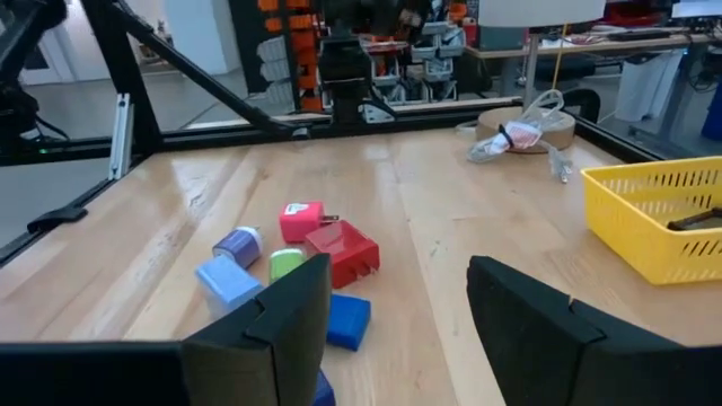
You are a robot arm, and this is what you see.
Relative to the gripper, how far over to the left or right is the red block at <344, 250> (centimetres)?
Roughly 2.6 centimetres to the left.

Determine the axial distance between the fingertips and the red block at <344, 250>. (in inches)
7.0 inches ahead.

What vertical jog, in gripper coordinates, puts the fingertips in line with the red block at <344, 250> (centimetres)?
Move the gripper 8.9 centimetres down.

